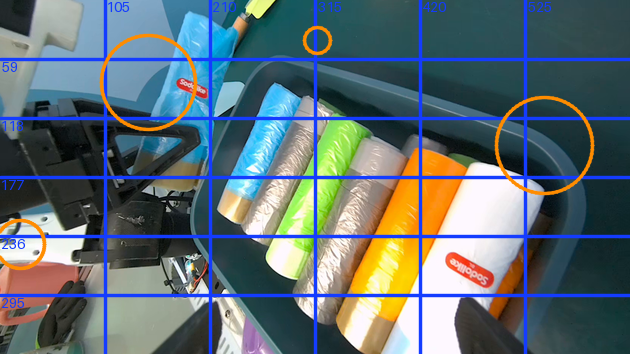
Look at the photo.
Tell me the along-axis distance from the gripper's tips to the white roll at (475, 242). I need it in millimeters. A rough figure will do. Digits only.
64
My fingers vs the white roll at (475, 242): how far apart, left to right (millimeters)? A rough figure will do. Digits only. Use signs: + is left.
-88
